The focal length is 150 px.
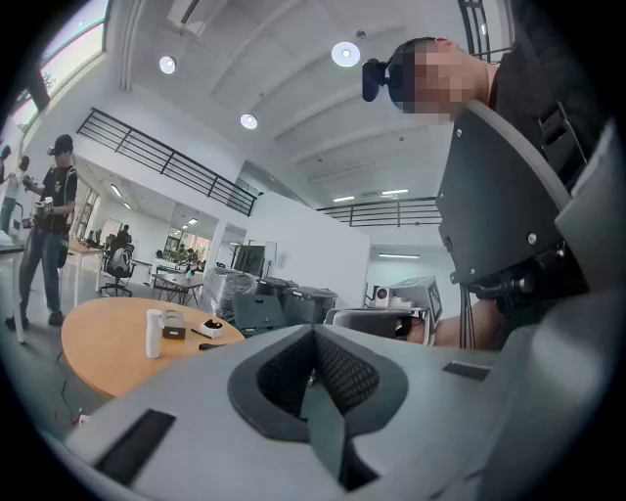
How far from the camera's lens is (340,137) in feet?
19.605

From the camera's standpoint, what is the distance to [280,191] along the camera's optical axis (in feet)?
30.983

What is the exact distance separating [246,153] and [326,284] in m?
7.082

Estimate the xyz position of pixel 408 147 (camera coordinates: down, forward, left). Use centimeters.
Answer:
(-453.4, 527.3, -437.1)

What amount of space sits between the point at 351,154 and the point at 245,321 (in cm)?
819.0

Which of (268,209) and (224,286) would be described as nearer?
(224,286)

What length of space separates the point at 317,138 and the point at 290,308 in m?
7.513

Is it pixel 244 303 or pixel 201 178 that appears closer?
pixel 244 303

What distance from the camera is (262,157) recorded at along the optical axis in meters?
6.815

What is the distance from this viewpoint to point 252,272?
4.332 meters

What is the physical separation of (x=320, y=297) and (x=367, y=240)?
1.764 metres

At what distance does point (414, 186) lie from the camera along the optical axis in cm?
731.0

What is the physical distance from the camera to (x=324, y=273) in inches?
142.45

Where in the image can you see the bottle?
(153,333)

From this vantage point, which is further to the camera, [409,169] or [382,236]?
[409,169]

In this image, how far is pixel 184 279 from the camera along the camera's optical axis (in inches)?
97.29

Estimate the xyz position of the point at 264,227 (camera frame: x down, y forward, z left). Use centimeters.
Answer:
(-74.6, 560.8, 188.3)

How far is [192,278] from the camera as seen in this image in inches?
112.09
